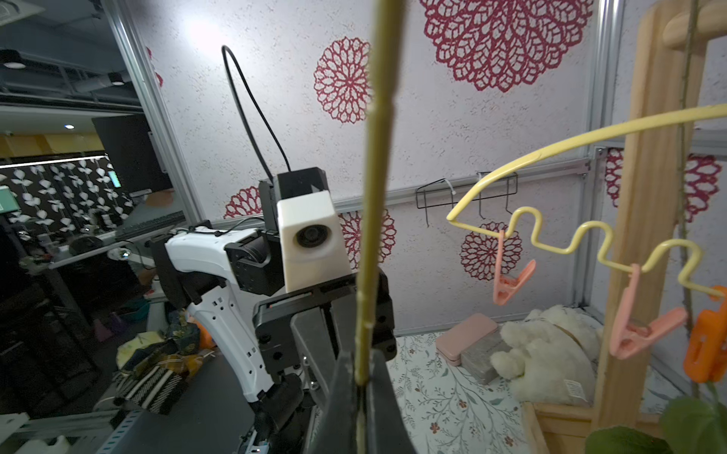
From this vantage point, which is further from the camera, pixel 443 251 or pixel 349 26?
pixel 443 251

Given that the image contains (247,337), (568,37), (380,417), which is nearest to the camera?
(380,417)

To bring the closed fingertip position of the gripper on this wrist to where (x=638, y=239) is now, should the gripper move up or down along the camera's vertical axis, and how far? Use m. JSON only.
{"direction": "up", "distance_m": 0.031}

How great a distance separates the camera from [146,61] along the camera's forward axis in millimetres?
587

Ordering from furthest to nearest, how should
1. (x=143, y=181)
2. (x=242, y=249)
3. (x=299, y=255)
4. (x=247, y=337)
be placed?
(x=143, y=181) → (x=247, y=337) → (x=242, y=249) → (x=299, y=255)

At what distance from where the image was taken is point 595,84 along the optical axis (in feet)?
1.869

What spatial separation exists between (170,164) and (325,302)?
68.8 cm

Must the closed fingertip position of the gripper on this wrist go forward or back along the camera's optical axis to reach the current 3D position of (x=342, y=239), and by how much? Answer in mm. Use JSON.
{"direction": "forward", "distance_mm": 52}

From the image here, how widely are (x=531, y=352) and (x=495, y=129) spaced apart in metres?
0.462

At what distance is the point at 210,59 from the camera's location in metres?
0.590

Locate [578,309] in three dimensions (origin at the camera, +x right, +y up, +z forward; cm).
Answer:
(61.1, -22.8, 70.9)

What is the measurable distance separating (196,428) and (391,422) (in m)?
0.748

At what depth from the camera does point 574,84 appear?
23.04 inches

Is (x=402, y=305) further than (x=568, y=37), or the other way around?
(x=402, y=305)

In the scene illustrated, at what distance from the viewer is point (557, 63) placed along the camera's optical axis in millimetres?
573

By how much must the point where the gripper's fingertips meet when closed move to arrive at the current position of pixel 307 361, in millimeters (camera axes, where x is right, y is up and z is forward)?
(-35, -33, 69)

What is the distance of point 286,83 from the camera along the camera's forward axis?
60.3 centimetres

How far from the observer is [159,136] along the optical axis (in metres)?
0.623

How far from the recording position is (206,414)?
60.3 centimetres

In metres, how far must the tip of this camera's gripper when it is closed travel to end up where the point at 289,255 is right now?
0.076

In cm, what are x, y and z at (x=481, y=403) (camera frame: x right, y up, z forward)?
(24.4, -34.3, 51.4)

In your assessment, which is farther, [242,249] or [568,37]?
[568,37]

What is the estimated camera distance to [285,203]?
0.474 ft

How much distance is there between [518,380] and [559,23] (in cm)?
71.0

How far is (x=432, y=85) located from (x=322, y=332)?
23.63 inches

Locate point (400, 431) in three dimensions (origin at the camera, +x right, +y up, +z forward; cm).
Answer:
(1.0, -4.8, 6.2)

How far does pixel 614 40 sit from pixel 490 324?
64.6cm
